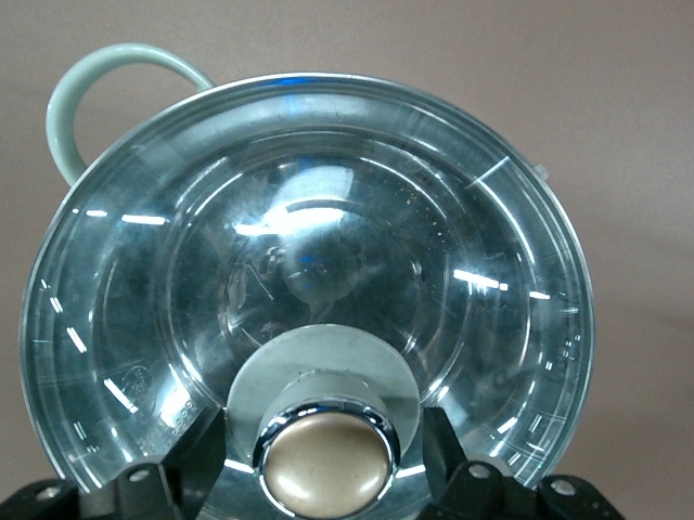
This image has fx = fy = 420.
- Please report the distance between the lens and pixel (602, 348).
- approximately 13.7 inches
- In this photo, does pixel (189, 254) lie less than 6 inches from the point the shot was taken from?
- no
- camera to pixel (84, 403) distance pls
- approximately 7.3 inches
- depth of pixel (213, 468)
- approximately 5.6 inches
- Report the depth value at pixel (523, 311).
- approximately 7.7 inches
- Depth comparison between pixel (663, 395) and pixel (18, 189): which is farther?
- pixel (663, 395)
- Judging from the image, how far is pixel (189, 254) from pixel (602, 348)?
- approximately 13.0 inches
